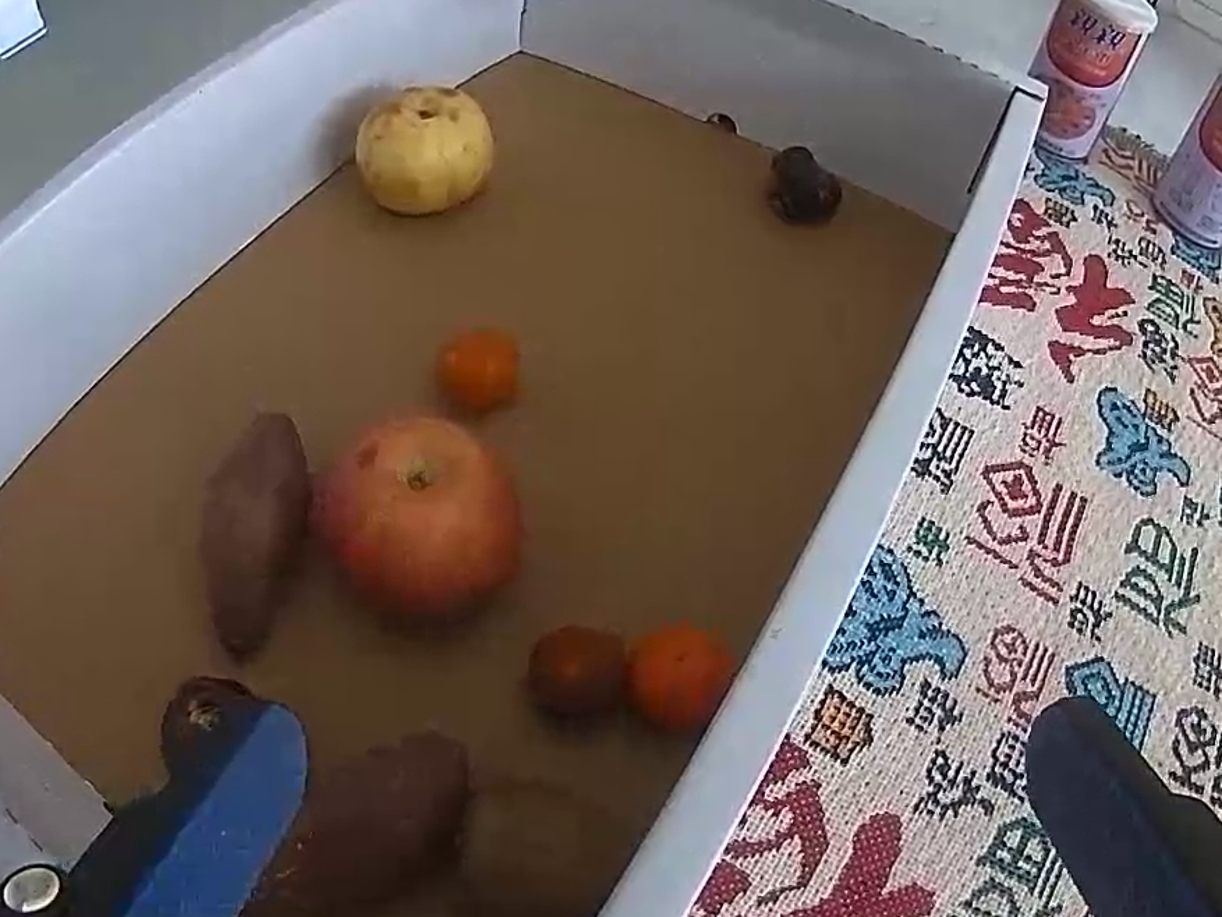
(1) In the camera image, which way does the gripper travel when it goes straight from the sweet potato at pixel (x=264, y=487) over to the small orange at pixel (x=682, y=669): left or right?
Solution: Right
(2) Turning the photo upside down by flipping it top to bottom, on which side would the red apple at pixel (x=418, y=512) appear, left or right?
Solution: Left
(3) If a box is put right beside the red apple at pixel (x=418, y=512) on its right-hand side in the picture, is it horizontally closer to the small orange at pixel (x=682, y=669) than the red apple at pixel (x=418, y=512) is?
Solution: Yes
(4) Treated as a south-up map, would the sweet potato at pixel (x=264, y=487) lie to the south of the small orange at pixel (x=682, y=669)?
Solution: Yes
